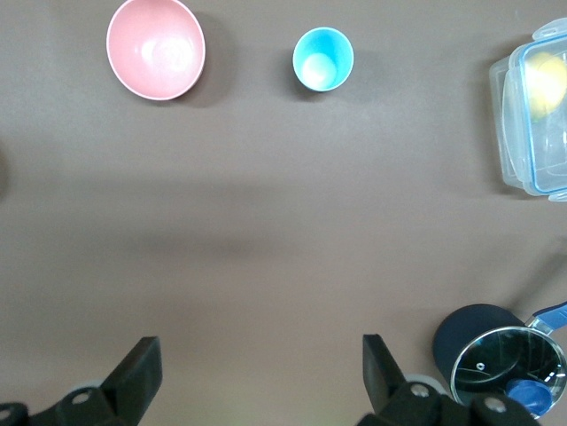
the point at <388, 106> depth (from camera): 0.521 meters
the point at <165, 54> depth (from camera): 0.502 meters
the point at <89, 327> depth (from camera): 0.605 meters
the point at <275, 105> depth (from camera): 0.526 meters
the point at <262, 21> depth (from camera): 0.502 meters
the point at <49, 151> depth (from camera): 0.547 meters
